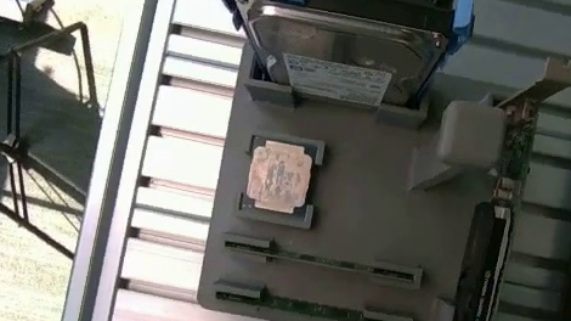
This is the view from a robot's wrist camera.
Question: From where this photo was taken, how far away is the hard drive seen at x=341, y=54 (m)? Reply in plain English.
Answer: The camera is separated from the hard drive seen at x=341, y=54 by 0.250 metres.

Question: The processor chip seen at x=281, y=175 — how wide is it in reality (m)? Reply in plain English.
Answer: Measured across, the processor chip seen at x=281, y=175 comes to 0.043 metres.

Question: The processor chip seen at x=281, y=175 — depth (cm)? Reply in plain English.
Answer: Looking through the camera, the processor chip seen at x=281, y=175 is about 34.6 centimetres away.

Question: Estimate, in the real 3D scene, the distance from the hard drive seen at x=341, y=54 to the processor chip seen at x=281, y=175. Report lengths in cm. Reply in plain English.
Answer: The estimated distance from the processor chip seen at x=281, y=175 to the hard drive seen at x=341, y=54 is 11.9 centimetres.

